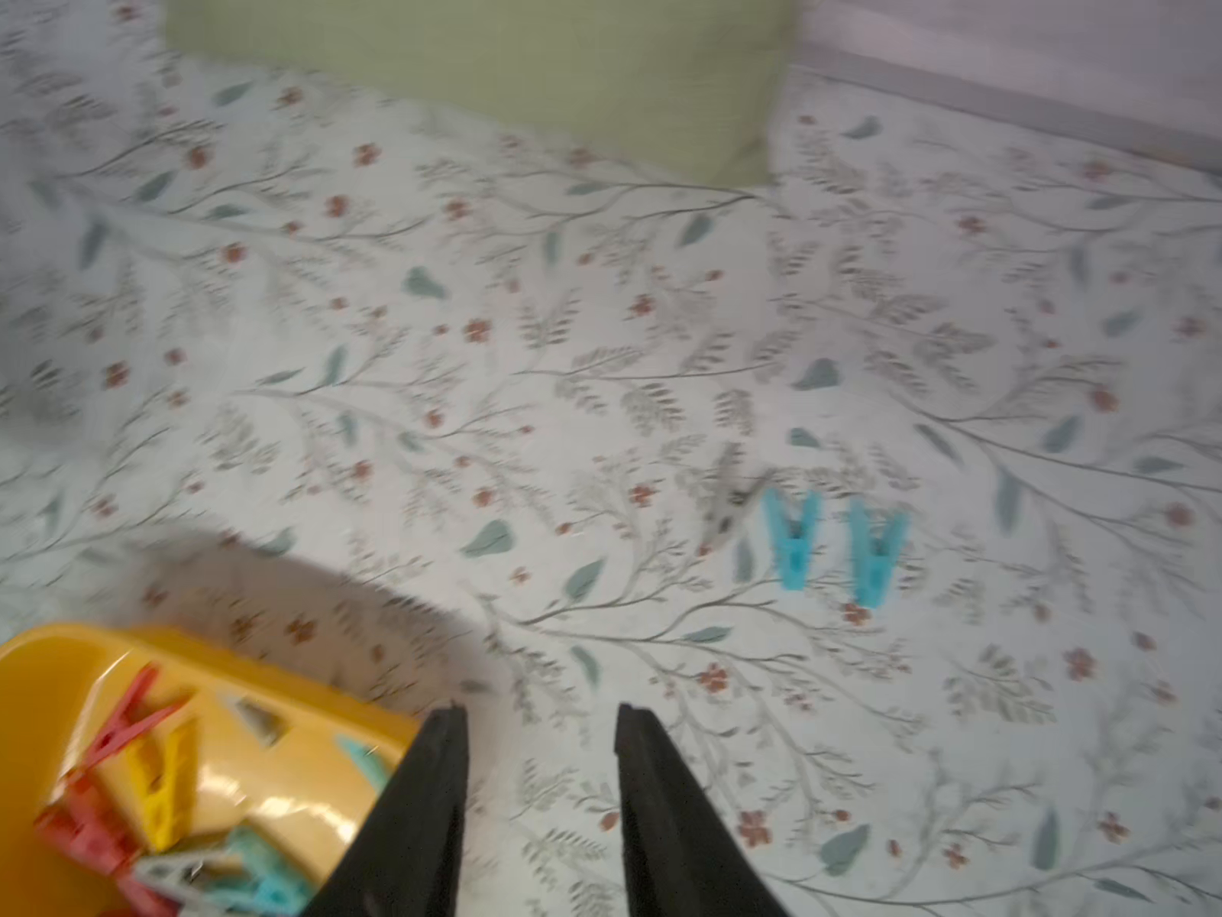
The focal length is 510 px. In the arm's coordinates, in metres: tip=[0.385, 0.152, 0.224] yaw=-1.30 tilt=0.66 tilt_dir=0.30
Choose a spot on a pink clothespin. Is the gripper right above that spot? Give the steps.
Pink clothespin: at (121, 730)
Spot straight below the gripper: (549, 615)
Error right in the image ≈ -0.241 m
Error up in the image ≈ -0.061 m
Image right, in the arm's axes = (cos(yaw), sin(yaw)) = (cos(-1.30), sin(-1.30)) = (0.267, -0.964)
Image up, in the arm's axes = (-sin(yaw), cos(yaw)) = (0.964, 0.267)
Move = error right × image right + error up × image up = -0.241 × (0.267, -0.964) + (-0.061) × (0.964, 0.267) = (-0.123, 0.216) m
Target = tip + move = (0.385, 0.152) + (-0.123, 0.216) = (0.262, 0.368) m
Distance to move = √((-0.123)² + 0.216²) = 0.249 m
Lined up (within 0.02 m)? 0.249 ≥ 0.02, so no
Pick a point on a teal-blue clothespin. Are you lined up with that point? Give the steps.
Teal-blue clothespin: at (793, 536)
Spot straight below the gripper: (549, 615)
Error right in the image ≈ 0.143 m
Error up in the image ≈ 0.044 m
Image right, in the arm's axes = (cos(yaw), sin(yaw)) = (cos(-1.30), sin(-1.30)) = (0.267, -0.964)
Image up, in the arm's axes = (-sin(yaw), cos(yaw)) = (0.964, 0.267)
Move = error right × image right + error up × image up = 0.143 × (0.267, -0.964) + 0.044 × (0.964, 0.267) = (0.081, -0.126) m
Target = tip + move = (0.385, 0.152) + (0.081, -0.126) = (0.466, 0.026) m
Distance to move = √(0.081² + (-0.126)²) = 0.150 m
Lined up (within 0.02 m)? 0.150 ≥ 0.02, so no
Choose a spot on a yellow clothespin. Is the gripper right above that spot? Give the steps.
Yellow clothespin: at (161, 762)
Spot straight below the gripper: (549, 615)
Error right in the image ≈ -0.223 m
Error up in the image ≈ -0.078 m
Image right, in the arm's axes = (cos(yaw), sin(yaw)) = (cos(-1.30), sin(-1.30)) = (0.267, -0.964)
Image up, in the arm's axes = (-sin(yaw), cos(yaw)) = (0.964, 0.267)
Move = error right × image right + error up × image up = -0.223 × (0.267, -0.964) + (-0.078) × (0.964, 0.267) = (-0.135, 0.194) m
Target = tip + move = (0.385, 0.152) + (-0.135, 0.194) = (0.250, 0.346) m
Distance to move = √((-0.135)² + 0.194²) = 0.236 m
Lined up (within 0.02 m)? 0.236 ≥ 0.02, so no
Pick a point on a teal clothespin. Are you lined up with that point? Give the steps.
Teal clothespin: at (273, 889)
Spot straight below the gripper: (549, 615)
Error right in the image ≈ -0.147 m
Error up in the image ≈ -0.133 m
Image right, in the arm's axes = (cos(yaw), sin(yaw)) = (cos(-1.30), sin(-1.30)) = (0.267, -0.964)
Image up, in the arm's axes = (-sin(yaw), cos(yaw)) = (0.964, 0.267)
Move = error right × image right + error up × image up = -0.147 × (0.267, -0.964) + (-0.133) × (0.964, 0.267) = (-0.167, 0.106) m
Target = tip + move = (0.385, 0.152) + (-0.167, 0.106) = (0.218, 0.258) m
Distance to move = √((-0.167)² + 0.106²) = 0.198 m
Lined up (within 0.02 m)? 0.198 ≥ 0.02, so no
